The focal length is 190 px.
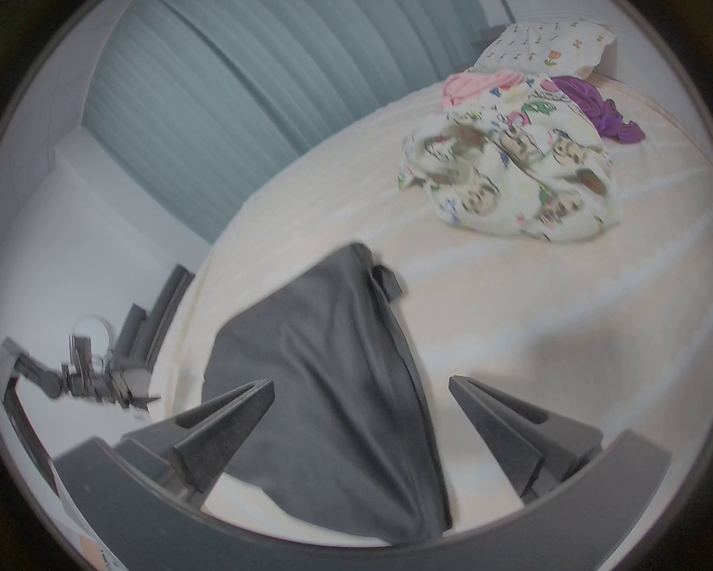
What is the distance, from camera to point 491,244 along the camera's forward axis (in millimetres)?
142

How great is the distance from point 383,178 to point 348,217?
0.313ft

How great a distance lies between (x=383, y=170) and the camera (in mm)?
314

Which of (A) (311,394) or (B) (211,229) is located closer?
(A) (311,394)

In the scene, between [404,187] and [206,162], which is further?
[206,162]

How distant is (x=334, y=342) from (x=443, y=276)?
0.11 m

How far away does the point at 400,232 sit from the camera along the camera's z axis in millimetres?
207

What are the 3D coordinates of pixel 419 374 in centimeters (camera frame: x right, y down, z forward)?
(4.5, 6.2, 12.5)

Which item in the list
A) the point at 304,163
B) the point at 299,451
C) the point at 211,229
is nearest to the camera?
the point at 299,451

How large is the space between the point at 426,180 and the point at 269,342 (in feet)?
0.90

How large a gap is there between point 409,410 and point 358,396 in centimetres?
3.7

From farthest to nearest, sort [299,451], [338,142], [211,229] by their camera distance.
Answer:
[211,229] > [338,142] > [299,451]

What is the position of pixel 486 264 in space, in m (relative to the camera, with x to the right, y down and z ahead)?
(0.105, -0.018, 0.138)

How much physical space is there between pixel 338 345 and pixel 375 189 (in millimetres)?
250

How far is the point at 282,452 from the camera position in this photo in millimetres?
127

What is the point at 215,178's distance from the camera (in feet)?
4.62

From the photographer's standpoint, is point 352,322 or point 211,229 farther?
point 211,229

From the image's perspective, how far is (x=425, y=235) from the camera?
7.34 inches

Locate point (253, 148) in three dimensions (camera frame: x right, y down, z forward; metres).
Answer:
(-0.822, -1.099, 1.228)

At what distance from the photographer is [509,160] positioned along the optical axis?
0.13m

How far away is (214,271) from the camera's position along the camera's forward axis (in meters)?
0.63

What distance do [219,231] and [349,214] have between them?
7.777 feet

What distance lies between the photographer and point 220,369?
0.23 m
